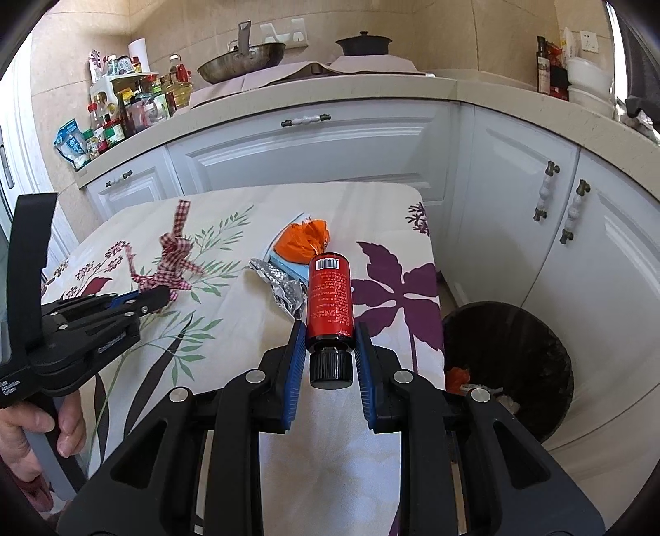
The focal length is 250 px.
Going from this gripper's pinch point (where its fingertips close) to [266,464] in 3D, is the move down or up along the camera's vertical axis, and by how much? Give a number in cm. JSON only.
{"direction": "down", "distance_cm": 8.0}

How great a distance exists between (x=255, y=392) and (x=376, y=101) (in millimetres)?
651

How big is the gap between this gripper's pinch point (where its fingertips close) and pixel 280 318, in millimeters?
82

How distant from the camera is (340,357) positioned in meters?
0.11

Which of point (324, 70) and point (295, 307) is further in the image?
point (324, 70)

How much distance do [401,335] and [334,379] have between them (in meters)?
0.09

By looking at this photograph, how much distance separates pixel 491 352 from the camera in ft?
1.33

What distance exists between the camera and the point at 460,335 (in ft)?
1.32

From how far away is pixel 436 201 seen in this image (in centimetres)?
73.2

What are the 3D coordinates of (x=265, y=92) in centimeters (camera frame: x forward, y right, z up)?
(48.0, -15.2, 40.4)

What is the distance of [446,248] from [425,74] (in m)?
0.58

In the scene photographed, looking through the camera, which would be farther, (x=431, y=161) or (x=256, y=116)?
(x=431, y=161)

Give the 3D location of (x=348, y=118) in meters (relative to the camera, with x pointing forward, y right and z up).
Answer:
(0.555, 0.043, 0.365)

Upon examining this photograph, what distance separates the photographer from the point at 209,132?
53.3 centimetres

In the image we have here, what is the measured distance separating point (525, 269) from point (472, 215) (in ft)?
0.80

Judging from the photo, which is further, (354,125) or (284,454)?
(354,125)

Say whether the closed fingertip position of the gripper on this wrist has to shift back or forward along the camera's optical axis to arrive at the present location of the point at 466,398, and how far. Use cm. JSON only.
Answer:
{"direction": "back", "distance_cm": 6.4}

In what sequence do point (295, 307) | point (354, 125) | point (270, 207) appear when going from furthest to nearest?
point (354, 125) → point (270, 207) → point (295, 307)

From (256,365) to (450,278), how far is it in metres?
0.84

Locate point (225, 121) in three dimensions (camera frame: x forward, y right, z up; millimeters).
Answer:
(516, -260, 358)

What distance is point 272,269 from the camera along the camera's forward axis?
22.7 cm

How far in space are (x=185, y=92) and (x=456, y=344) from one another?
1.15 m

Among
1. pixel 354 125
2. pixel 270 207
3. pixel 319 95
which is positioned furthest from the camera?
pixel 354 125

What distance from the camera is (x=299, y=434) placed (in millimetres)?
127

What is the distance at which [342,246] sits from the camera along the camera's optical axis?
0.26 m

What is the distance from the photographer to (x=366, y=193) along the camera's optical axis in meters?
0.35

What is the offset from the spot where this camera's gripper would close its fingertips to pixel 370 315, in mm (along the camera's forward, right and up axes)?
(61, 29, -1)
